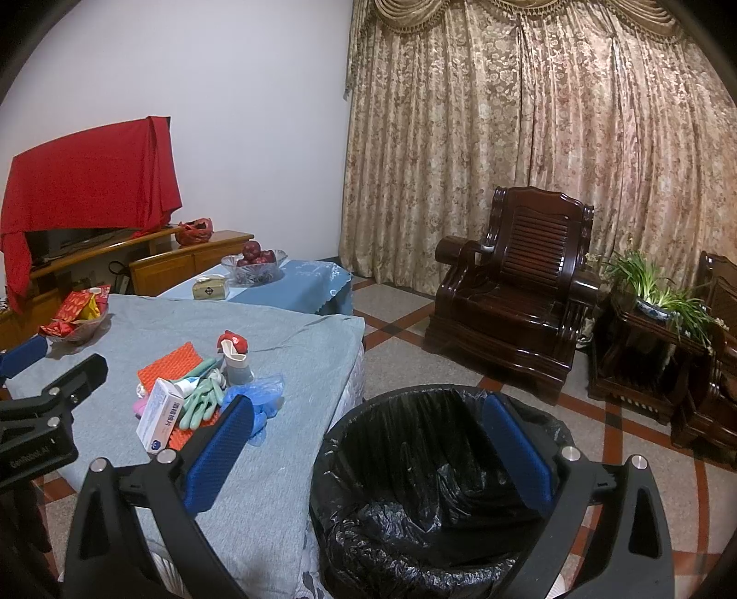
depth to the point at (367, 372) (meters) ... 1.36
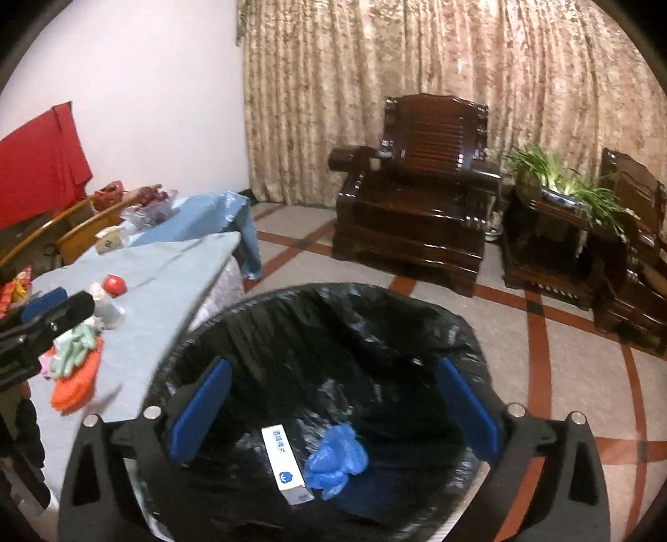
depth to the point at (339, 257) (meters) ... 1.47
